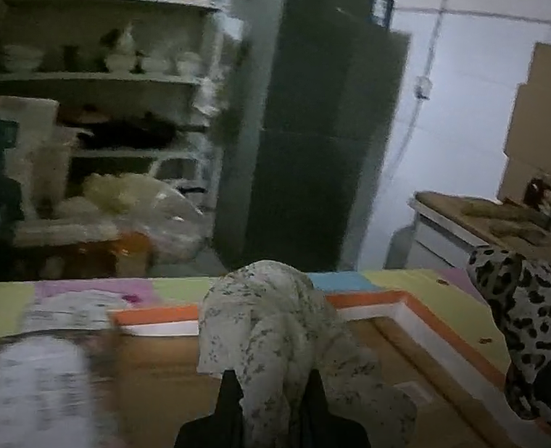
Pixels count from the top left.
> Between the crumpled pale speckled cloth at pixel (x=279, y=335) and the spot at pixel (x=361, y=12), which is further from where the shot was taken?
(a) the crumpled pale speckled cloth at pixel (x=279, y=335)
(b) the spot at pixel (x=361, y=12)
b
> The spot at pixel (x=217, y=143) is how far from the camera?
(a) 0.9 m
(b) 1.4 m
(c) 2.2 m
c
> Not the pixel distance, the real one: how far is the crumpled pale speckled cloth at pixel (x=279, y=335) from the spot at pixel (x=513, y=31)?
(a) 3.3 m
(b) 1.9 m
b
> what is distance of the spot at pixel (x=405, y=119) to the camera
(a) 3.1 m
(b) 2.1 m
b
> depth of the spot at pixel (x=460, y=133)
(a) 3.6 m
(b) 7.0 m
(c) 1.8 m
c
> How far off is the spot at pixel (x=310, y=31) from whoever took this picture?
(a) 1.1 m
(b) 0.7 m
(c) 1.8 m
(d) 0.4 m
c
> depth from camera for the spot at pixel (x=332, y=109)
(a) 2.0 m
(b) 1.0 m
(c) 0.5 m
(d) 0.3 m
a
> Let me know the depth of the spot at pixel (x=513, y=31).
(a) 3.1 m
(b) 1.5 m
b
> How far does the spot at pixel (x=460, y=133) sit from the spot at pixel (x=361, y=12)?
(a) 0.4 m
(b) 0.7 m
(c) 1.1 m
b
